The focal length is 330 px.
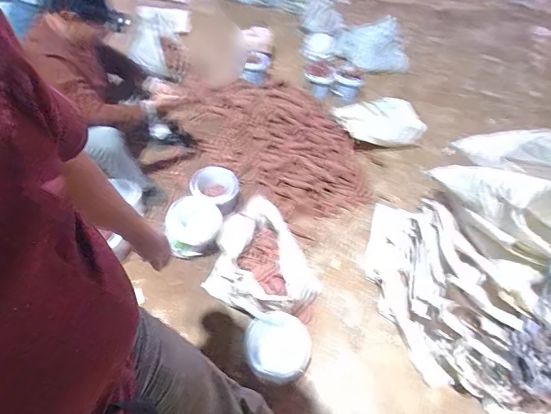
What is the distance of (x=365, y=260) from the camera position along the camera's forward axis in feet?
5.00

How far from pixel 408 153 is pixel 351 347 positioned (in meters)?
1.22

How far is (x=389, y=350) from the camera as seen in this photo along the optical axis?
50.31 inches

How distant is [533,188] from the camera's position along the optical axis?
2.675 feet

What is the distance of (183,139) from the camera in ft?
6.64

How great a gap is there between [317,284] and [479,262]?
0.67m

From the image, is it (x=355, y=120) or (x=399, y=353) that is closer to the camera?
(x=399, y=353)

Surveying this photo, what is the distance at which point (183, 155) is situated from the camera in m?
1.93

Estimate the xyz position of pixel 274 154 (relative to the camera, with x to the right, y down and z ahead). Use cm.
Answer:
(-0.8, -30.0, 187.8)

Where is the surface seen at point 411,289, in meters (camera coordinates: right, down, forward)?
(0.507, 0.308, 1.208)

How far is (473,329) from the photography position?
0.97 meters

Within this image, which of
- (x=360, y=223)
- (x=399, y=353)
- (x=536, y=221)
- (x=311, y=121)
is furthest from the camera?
(x=311, y=121)

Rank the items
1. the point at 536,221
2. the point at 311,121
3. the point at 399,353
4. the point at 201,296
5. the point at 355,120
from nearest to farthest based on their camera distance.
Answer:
the point at 536,221 < the point at 399,353 < the point at 201,296 < the point at 311,121 < the point at 355,120

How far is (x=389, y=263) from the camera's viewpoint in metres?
1.45

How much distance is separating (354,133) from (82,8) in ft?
4.99

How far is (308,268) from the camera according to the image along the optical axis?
1.48 m

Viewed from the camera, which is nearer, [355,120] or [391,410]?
[391,410]

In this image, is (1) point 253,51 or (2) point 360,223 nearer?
(2) point 360,223

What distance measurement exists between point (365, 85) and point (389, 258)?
5.337 feet

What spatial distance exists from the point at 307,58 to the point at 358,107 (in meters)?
0.64

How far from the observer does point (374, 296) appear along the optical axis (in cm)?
140.9

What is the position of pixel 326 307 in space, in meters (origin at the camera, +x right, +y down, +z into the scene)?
(0.218, 0.432, 1.392)

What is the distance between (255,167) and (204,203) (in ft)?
1.55
